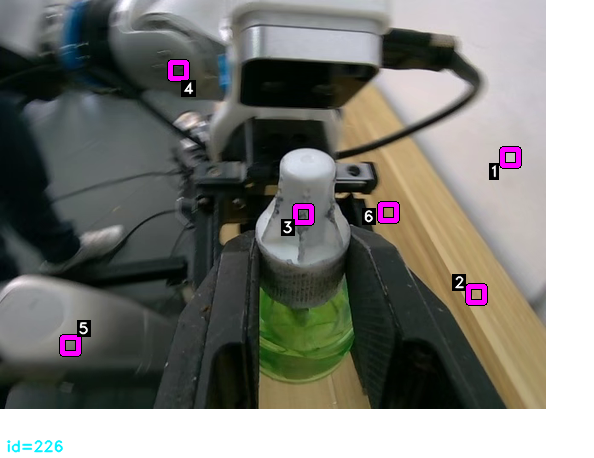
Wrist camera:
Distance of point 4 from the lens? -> Estimated at 19.7cm.
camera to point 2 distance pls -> It's roughly 28.6cm from the lens.
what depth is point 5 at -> Roughly 30.8cm.
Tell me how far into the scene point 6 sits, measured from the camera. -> 36.0cm or so.
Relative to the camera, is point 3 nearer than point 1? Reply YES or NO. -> YES
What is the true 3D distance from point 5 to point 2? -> approx 37.3cm
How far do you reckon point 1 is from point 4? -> Close to 31.4cm.
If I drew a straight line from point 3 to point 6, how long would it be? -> Looks like 30.2cm.
